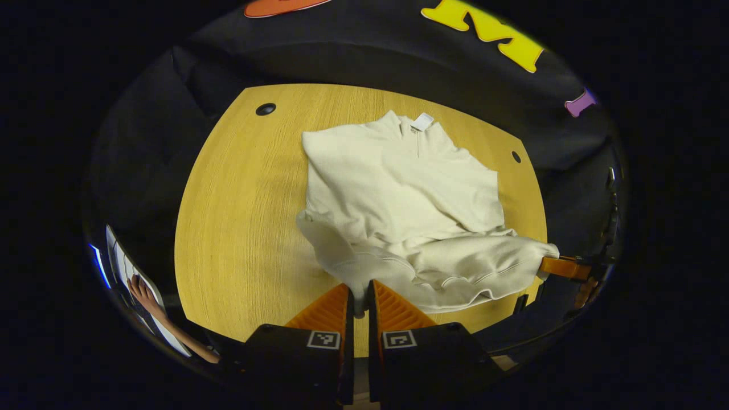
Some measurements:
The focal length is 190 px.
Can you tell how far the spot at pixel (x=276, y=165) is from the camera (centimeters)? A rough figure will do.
29 cm.
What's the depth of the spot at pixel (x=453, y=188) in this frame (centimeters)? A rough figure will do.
28 cm.
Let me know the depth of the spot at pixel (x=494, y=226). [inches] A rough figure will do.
11 in.
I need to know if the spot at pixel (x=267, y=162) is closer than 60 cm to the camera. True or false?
True.
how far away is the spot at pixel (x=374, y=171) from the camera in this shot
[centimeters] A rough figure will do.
25 cm.
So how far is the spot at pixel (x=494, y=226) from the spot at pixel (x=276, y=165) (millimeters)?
429 mm.
